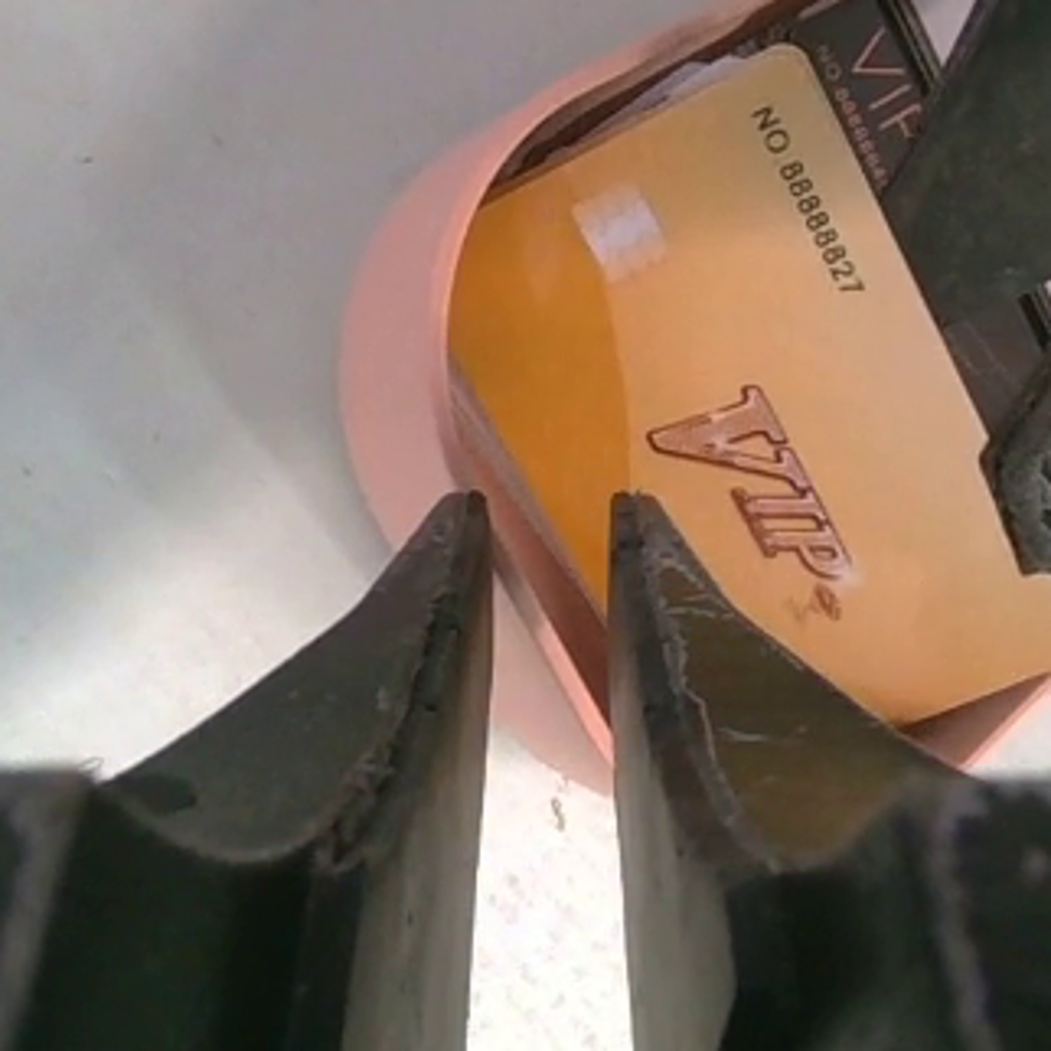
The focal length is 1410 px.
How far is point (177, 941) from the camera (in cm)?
4.1
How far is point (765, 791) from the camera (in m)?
0.07
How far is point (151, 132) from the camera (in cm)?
17.8
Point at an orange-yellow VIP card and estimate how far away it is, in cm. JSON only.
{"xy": [693, 337], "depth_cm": 17.5}
